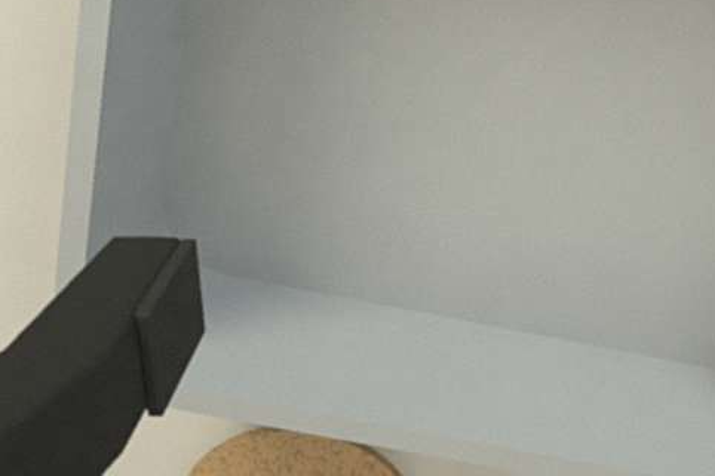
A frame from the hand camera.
The bin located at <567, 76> - right of the hand or not? Yes or no? Answer: Yes
Test item: indicate whether point <583, 329> is located left or right of the gripper. Answer: I'd say right.
Is the gripper going to be short of the bin even after moving 30 centimeters in the direction it points? Yes or no? Answer: No
Along the gripper's forward direction, how far do the fingertips have left to point <583, 329>? (in centimetres) Answer: I'd say 16.8 centimeters.
